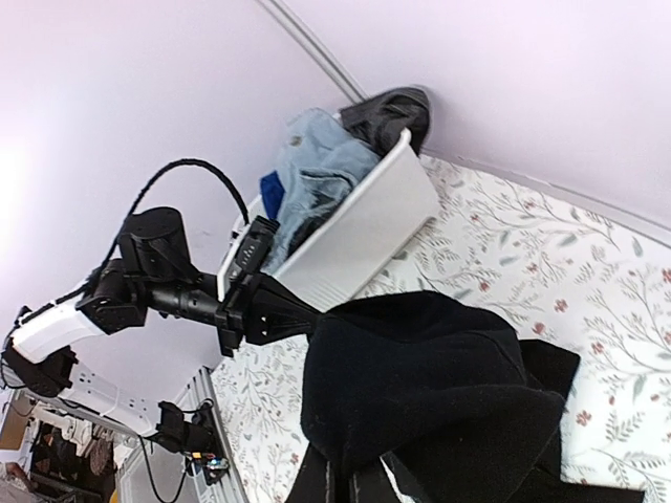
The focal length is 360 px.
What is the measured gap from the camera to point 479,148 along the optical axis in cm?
57.5

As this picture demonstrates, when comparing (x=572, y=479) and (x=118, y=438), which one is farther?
(x=118, y=438)

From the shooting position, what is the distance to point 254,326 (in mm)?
362

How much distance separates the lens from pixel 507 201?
0.519 m

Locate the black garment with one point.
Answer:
(430, 388)

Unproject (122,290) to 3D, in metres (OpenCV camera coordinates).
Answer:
(-0.238, 0.045, 0.346)

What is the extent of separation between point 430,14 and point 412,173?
9.22 inches

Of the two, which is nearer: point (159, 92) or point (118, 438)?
point (159, 92)

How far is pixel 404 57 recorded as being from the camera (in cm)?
49.8

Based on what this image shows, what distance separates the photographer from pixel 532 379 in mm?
342

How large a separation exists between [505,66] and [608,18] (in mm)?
164

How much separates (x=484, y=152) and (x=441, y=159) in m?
0.115

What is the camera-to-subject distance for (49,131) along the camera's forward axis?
1.614 feet

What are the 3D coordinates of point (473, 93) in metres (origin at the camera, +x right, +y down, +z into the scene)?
(0.195, -0.224, 0.456)

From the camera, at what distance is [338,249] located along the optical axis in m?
0.533

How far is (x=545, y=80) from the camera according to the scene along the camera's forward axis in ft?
1.067

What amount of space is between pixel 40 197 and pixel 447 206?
774mm

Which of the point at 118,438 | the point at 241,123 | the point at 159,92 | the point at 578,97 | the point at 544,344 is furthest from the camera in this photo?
the point at 118,438
